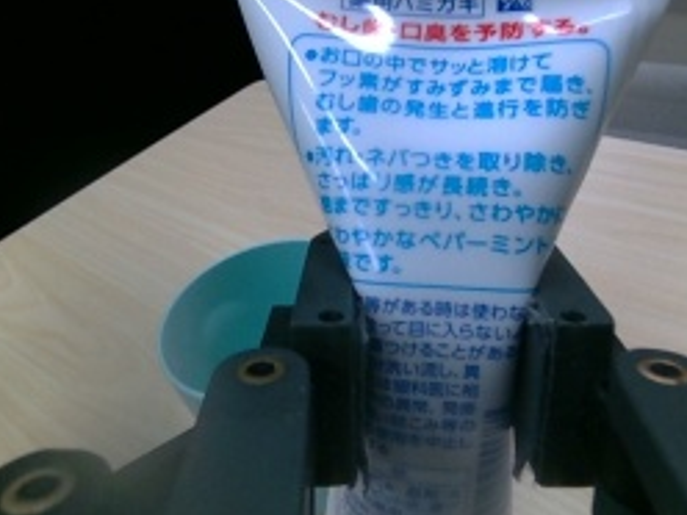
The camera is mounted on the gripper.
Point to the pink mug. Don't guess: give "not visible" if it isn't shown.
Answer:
not visible
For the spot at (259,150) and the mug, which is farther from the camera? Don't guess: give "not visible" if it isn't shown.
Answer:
spot at (259,150)
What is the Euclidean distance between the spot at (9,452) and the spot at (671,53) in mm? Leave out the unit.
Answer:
1423
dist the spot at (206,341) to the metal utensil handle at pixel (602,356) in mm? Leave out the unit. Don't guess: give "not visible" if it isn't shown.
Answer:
not visible
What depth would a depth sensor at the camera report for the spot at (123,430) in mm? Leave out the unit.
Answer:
335
